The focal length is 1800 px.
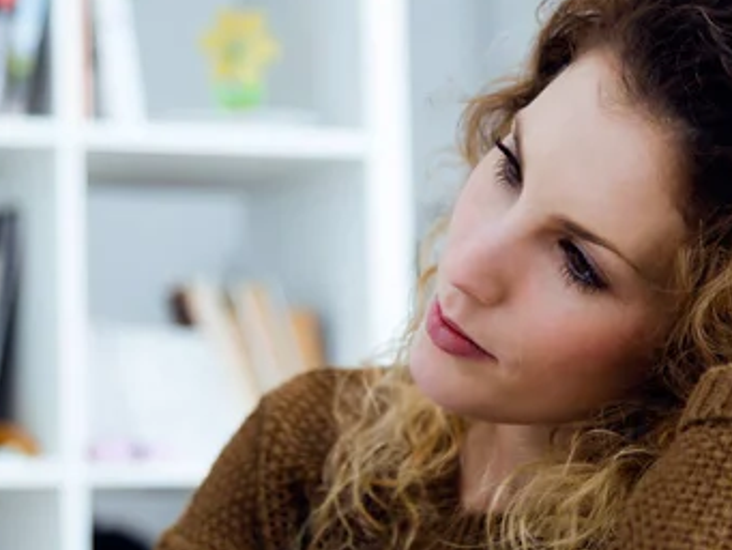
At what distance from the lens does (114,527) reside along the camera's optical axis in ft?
9.31

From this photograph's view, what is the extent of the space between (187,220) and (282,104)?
25 cm

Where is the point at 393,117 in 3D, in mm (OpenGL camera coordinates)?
(40, 224, -2564)

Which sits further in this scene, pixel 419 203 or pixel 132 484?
pixel 419 203

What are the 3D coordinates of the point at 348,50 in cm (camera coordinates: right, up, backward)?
(-2, 32, -258)

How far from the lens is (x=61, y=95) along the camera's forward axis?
7.93ft

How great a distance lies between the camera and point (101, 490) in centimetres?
281

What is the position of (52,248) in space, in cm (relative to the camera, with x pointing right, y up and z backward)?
(-42, 4, -241)

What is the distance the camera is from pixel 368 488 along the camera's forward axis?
1275mm

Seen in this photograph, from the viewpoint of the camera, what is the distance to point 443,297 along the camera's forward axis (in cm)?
112

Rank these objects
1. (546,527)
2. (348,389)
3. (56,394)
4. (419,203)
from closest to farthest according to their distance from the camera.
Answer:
(546,527)
(348,389)
(56,394)
(419,203)

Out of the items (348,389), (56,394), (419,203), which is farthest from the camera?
(419,203)

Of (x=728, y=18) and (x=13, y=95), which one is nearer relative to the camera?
(x=728, y=18)

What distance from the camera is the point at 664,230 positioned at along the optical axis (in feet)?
3.53

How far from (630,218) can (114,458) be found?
4.90ft

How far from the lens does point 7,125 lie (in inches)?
93.8

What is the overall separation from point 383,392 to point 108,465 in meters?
1.12

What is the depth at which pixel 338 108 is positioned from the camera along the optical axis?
8.66 feet

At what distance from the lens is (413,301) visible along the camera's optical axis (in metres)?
1.52

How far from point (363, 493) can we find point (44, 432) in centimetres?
120

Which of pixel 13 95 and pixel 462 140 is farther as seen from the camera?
pixel 13 95

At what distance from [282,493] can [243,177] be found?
1468 mm

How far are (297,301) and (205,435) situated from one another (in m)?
0.29
